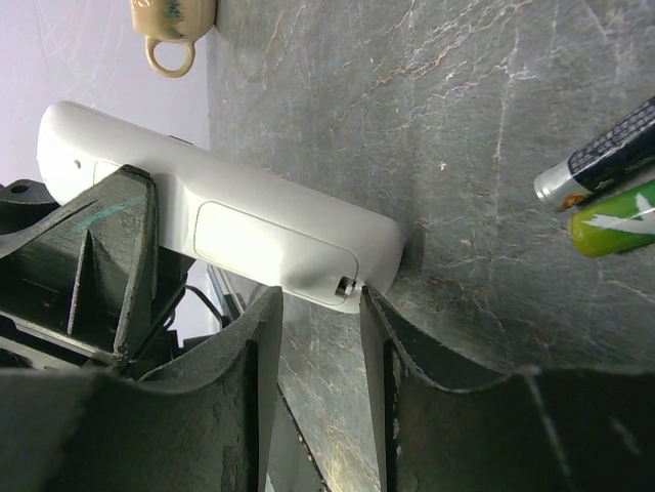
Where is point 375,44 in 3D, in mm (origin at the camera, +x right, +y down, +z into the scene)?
(20, -81, 160)

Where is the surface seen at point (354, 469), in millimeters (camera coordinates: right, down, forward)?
(16, 122, 217)

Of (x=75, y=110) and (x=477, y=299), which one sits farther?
(x=75, y=110)

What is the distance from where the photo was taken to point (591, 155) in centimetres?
7.7

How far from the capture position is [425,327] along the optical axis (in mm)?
147

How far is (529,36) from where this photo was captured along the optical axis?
3.81 inches

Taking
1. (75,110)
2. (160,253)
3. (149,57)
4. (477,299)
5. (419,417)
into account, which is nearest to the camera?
(419,417)

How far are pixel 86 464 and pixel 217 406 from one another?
2.8 cm

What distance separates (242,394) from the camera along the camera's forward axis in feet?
0.263

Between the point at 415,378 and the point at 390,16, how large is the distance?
0.135 m

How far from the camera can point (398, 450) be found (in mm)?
81

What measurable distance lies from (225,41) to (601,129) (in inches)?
16.58

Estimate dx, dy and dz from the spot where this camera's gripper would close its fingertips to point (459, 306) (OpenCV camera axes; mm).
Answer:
(45, 1, -20)

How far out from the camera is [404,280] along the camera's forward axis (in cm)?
15.6

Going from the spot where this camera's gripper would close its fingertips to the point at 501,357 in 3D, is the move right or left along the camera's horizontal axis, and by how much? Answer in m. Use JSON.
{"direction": "right", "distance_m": 0.053}

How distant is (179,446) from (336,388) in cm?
18.6

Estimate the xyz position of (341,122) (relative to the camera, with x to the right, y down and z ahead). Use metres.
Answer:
(0.008, -0.060, 0.193)

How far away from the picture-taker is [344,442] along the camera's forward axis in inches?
8.92

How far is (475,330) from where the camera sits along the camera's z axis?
4.85 inches

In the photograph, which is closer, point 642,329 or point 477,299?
point 642,329

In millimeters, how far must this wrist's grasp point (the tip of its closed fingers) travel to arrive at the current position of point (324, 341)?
97

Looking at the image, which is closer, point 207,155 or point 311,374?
point 207,155

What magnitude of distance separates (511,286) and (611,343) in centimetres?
2.8

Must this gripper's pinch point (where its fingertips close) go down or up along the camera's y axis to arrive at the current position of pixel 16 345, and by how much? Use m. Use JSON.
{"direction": "down", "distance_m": 0.025}

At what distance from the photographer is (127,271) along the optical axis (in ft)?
0.510

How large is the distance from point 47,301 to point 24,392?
0.163 metres

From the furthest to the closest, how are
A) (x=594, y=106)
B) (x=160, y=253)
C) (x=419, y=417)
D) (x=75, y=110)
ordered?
(x=160, y=253) → (x=75, y=110) → (x=594, y=106) → (x=419, y=417)
